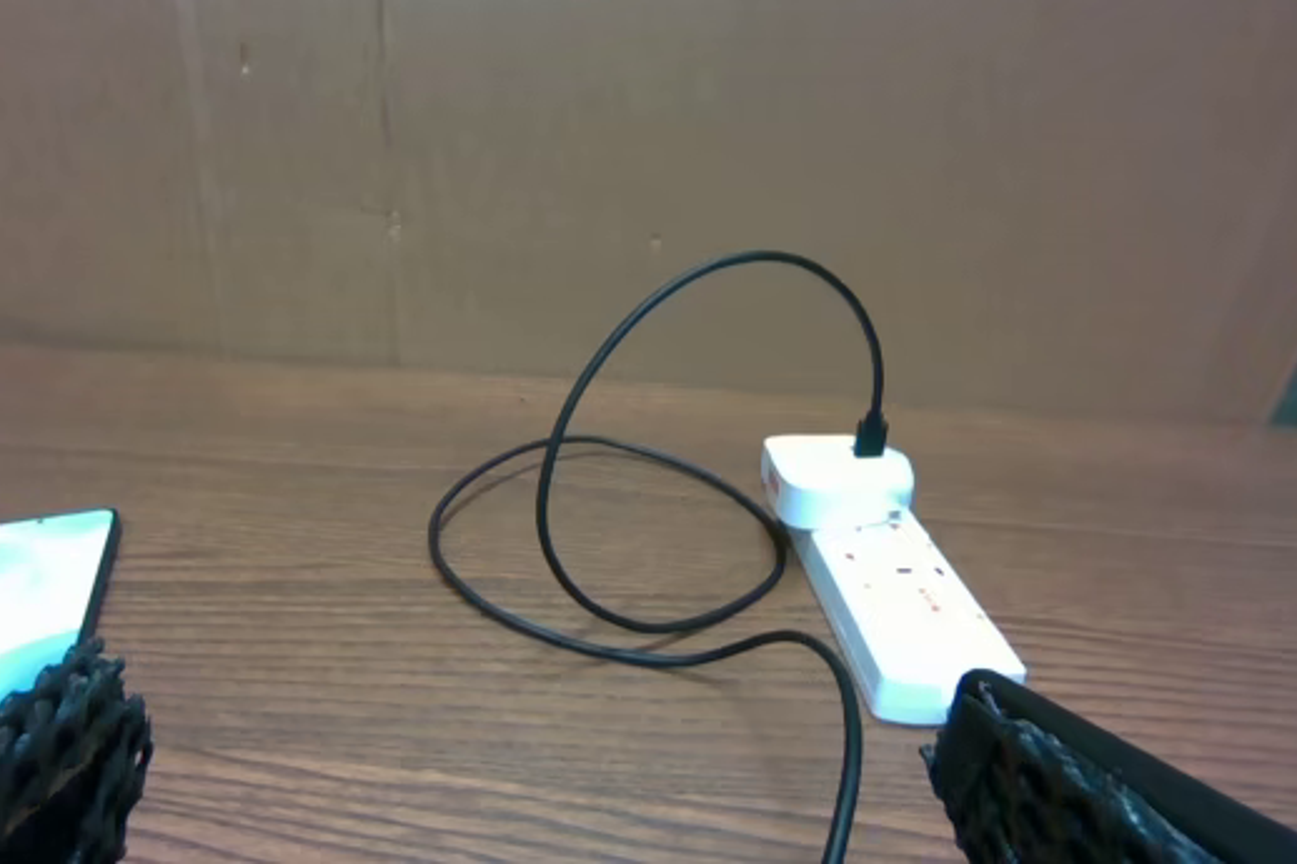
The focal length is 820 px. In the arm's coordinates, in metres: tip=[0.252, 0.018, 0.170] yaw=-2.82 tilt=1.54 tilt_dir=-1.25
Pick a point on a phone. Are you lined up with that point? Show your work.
Phone: at (6, 612)
Spot straight below the gripper: below the image
Error right in the image ≈ -0.241 m
Error up in the image ≈ 0.210 m
Image right, in the arm's axes = (cos(yaw), sin(yaw)) = (cos(-2.82), sin(-2.82)) = (-0.949, -0.316)
Image up, in the arm's axes = (-sin(yaw), cos(yaw)) = (0.316, -0.949)
Move = error right * image right + error up * image up = -0.241 * (-0.949, -0.316) + 0.210 * (0.316, -0.949) = (0.295, -0.123) m
Goal = tip + move = (0.252, 0.018) + (0.295, -0.123) = (0.547, -0.105) m
Distance to move = sqrt(0.295^2 + (-0.123)^2) = 0.320 m
Lined up (within 0.02 m)? 0.320 >= 0.02, so no
